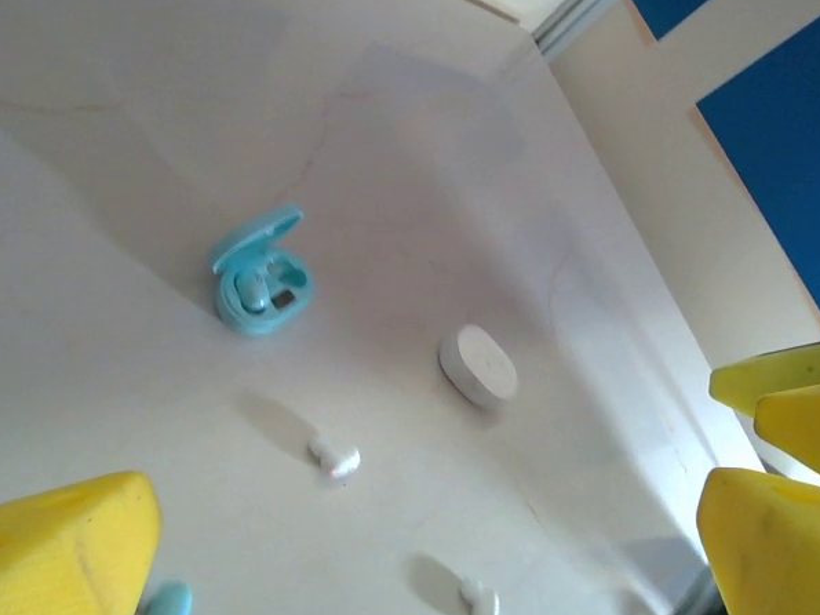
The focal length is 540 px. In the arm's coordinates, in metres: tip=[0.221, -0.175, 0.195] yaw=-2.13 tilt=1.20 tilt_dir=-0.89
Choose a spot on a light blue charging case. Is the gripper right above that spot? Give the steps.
Light blue charging case: pixel (266, 286)
Spot straight below the gripper: (132, 604)
Offset right in the image ≈ 0.019 m
Offset up in the image ≈ 0.147 m
Image right, in the arm's axes = (cos(yaw), sin(yaw)) = (cos(-2.13), sin(-2.13)) = (-0.531, -0.848)
Image up, in the arm's axes = (-sin(yaw), cos(yaw)) = (0.848, -0.531)
Move = offset right × image right + offset up × image up = 0.019 × (-0.531, -0.848) + 0.147 × (0.848, -0.531) = (0.115, -0.094) m
Target = tip + move = (0.221, -0.175) + (0.115, -0.094) = (0.336, -0.269) m
Length of the move = √(0.115² + (-0.094)²) = 0.149 m
Lined up (within 0.02 m)? 0.149 ≥ 0.02, so no
